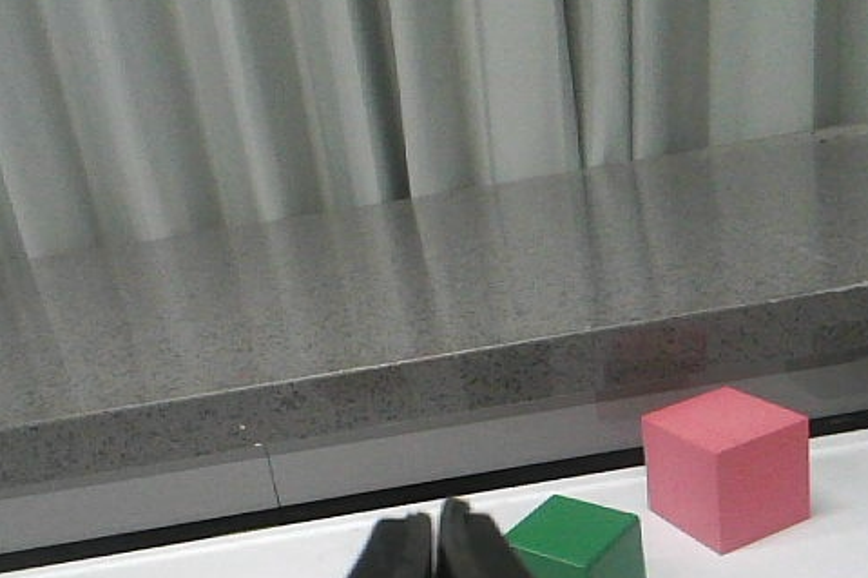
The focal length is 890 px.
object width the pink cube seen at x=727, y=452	0.083m.
